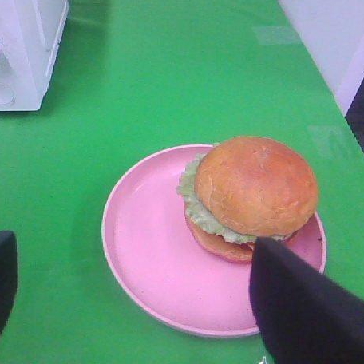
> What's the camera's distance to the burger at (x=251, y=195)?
I'd say 13.2 inches.
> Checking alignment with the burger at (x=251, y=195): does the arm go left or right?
Should be right.
